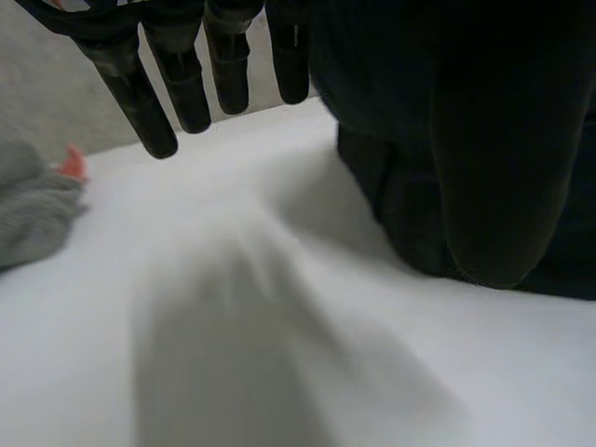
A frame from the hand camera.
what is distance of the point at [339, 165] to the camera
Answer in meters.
Roughly 0.36 m
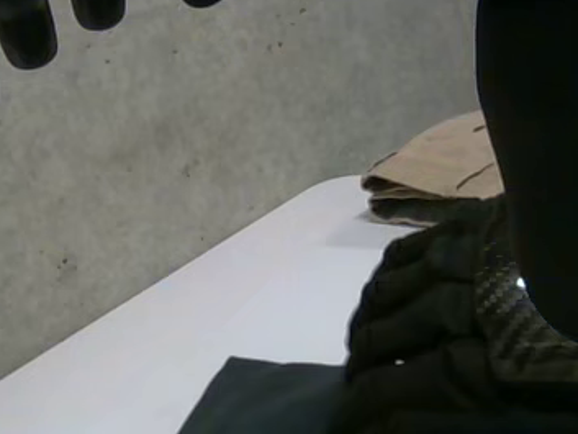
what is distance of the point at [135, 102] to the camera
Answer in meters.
Roughly 0.76 m
